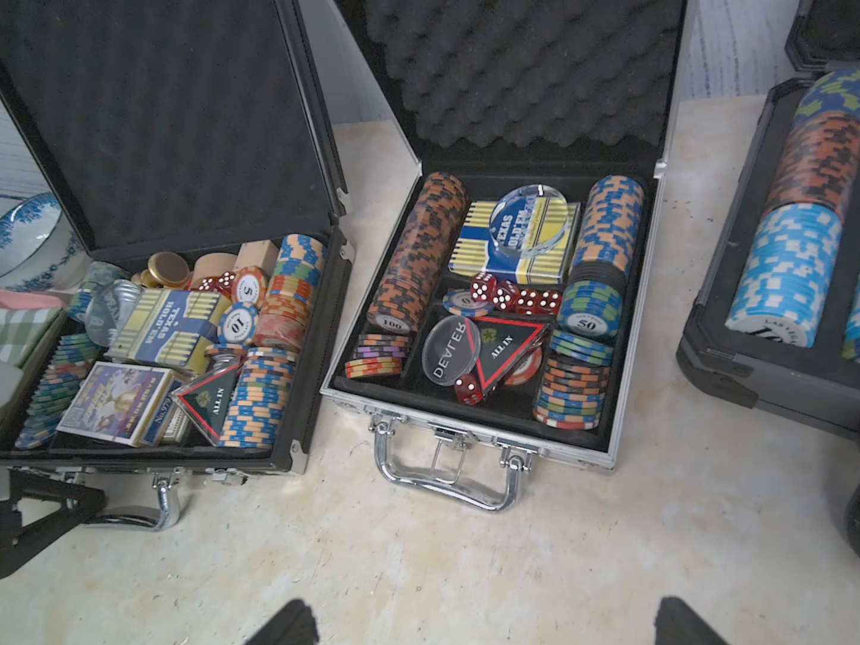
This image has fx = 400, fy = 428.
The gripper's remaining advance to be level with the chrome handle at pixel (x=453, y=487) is 139 mm.
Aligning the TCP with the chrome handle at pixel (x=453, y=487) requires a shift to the left.
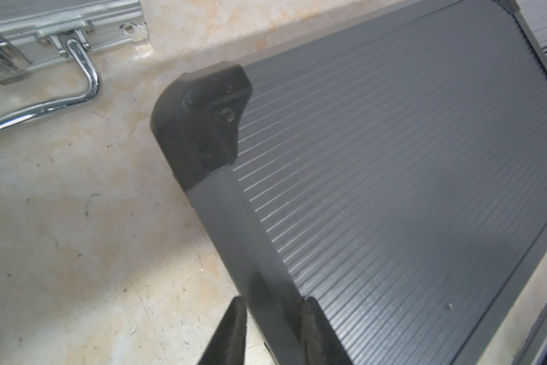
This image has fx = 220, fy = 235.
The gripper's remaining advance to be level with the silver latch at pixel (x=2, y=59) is 92 mm.
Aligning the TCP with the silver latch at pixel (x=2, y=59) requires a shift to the left.
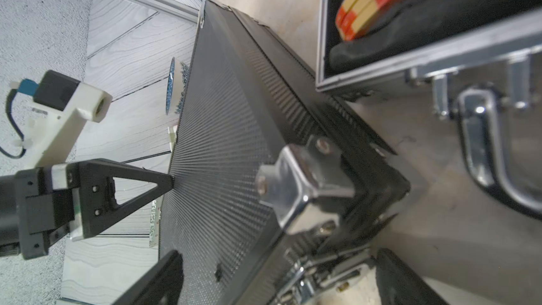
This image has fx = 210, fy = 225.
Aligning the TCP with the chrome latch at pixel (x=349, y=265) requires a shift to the right.
